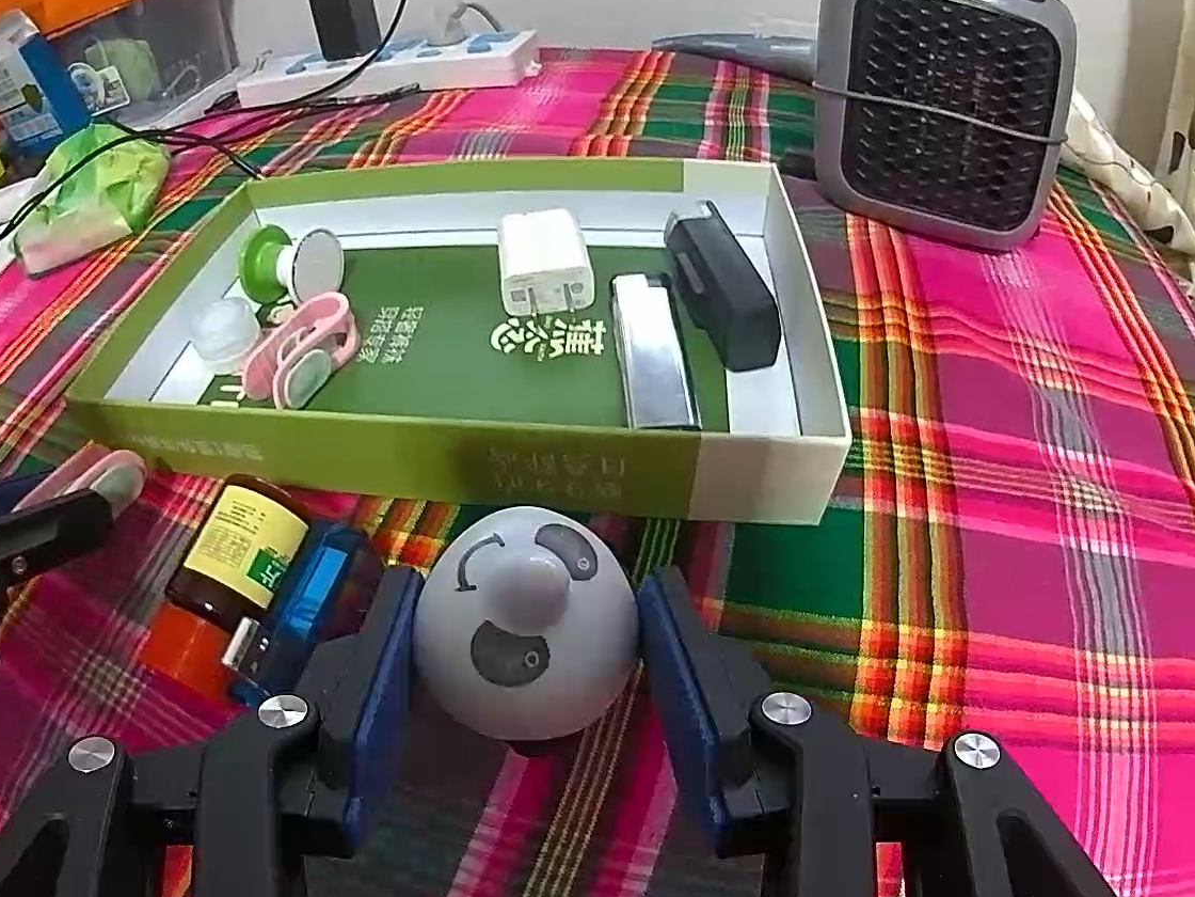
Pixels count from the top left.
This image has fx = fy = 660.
Relative to the grey egg-shaped gadget, does the silver bar belong to the background or the foreground of the shot?
the background
To stop the grey heater from being pushed sideways into the silver bar, which side of the grey heater should a stopper go on, left or right, as the camera sees it?
left
If this photo were converted to a disparity image with closer points shown lighter, which would be lighter, the silver bar or the grey egg-shaped gadget?
the grey egg-shaped gadget
If a strip of tape covers one side edge of the picture far enough to hide the grey egg-shaped gadget but not the grey heater, which edge is it on: right or left?
left
